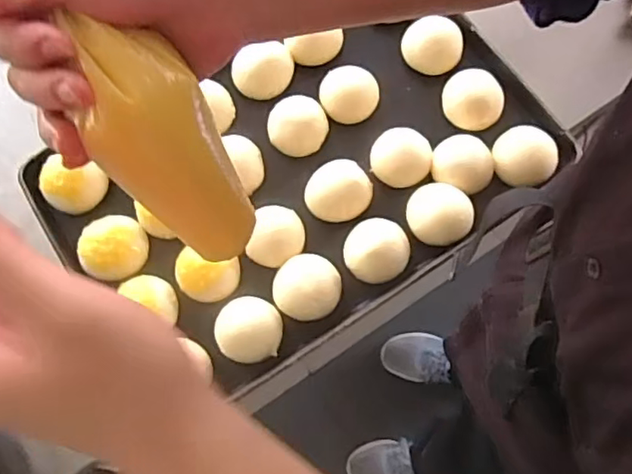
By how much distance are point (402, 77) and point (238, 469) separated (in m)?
0.63

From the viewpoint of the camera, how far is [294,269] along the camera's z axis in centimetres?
67.6

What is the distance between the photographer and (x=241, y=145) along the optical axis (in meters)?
0.73

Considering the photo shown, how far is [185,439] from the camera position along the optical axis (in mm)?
225

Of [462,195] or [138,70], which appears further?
[462,195]

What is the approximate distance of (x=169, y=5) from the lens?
28.2cm

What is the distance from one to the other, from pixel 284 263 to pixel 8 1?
45.5cm

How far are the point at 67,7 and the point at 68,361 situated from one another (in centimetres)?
16.4

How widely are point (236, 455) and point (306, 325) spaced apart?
43.6 cm

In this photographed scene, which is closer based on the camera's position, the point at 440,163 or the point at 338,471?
the point at 440,163

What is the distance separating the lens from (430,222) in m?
0.69

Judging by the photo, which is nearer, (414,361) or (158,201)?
(158,201)

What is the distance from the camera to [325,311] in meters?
0.66

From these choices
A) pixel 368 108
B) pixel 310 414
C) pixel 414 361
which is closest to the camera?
pixel 368 108

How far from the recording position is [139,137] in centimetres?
28.5

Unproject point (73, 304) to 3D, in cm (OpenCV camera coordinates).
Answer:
(-8.9, 2.5, 21.5)

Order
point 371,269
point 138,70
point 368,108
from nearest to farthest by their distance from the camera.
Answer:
point 138,70 < point 371,269 < point 368,108

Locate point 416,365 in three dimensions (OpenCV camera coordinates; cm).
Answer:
(24.7, 31.5, 142.1)

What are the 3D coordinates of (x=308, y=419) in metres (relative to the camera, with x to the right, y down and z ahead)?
(-0.021, 0.495, 1.575)

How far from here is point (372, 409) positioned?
1.58 meters

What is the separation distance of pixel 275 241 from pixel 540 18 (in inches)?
14.83

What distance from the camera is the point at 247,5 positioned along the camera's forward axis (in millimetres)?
298

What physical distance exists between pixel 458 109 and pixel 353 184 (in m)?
0.16
